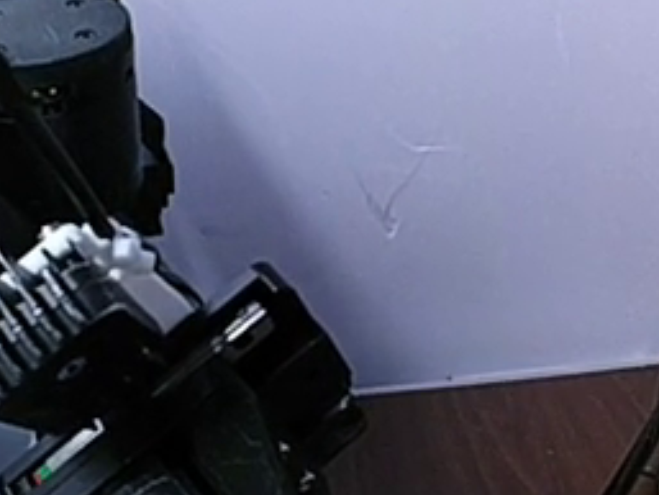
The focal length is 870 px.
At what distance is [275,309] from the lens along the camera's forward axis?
0.782ft

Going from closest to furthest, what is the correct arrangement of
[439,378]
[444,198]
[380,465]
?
[380,465]
[444,198]
[439,378]

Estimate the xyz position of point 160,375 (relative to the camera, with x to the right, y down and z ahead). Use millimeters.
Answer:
(-45, 34, 226)

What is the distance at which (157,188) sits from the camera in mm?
329

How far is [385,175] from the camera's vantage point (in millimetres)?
795

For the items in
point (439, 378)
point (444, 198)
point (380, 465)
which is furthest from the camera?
point (439, 378)

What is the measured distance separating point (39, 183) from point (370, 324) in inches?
24.77

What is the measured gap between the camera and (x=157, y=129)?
0.336 metres

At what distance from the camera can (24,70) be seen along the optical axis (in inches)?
8.89

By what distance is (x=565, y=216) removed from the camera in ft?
2.732

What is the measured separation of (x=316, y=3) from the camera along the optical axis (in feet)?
2.368

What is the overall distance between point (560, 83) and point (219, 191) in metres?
0.328

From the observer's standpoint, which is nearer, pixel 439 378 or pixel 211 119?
pixel 211 119

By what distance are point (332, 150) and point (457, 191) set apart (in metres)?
0.126

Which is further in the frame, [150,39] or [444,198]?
[444,198]

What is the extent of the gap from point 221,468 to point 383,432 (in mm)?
548

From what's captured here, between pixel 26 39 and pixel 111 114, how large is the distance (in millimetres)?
34

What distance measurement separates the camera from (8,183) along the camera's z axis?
0.809ft

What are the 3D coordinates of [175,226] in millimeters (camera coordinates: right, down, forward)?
(-140, -19, 788)

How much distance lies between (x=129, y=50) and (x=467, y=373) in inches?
27.41

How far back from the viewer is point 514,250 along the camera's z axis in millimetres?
841

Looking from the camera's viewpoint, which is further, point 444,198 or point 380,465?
point 444,198

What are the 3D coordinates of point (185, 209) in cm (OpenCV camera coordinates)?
(-13.0, -3.5, 78.2)
